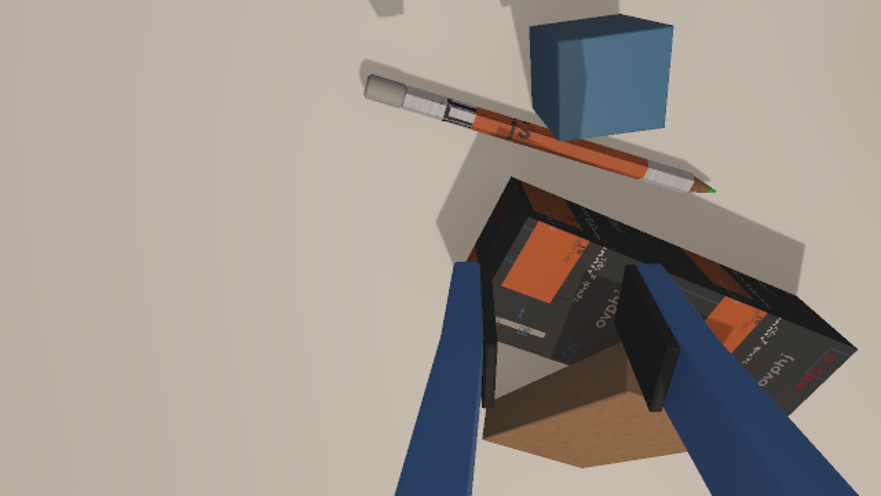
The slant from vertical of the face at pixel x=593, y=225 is 0°.
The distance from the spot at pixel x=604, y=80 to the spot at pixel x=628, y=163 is 5.3 cm.
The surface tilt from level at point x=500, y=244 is 90°.
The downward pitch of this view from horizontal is 61°.
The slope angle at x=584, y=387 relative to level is 90°.
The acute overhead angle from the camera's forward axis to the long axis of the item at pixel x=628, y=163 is 70°.
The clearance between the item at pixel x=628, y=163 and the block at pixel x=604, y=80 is 0.4 cm.
